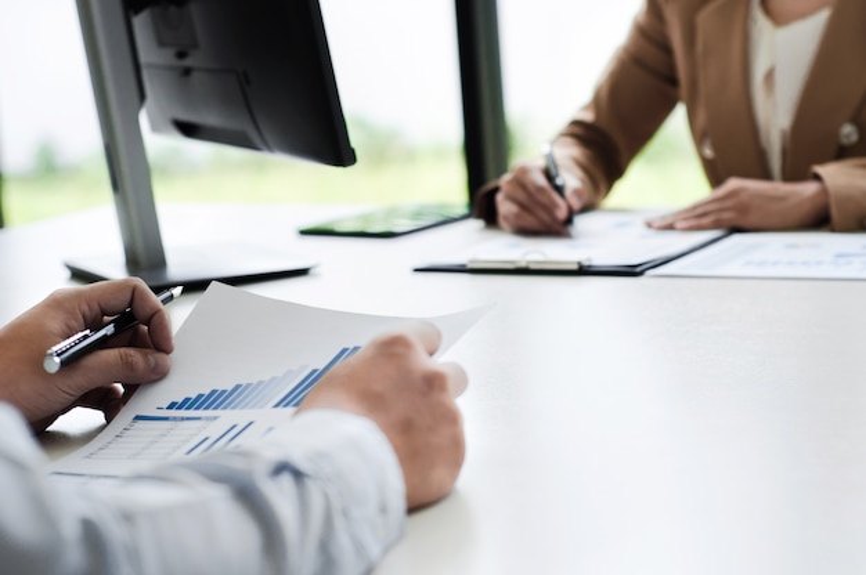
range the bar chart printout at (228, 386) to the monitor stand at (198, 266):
0.48 meters
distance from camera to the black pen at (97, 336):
1.23 meters
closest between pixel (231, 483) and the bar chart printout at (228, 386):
Pixel (231, 483)
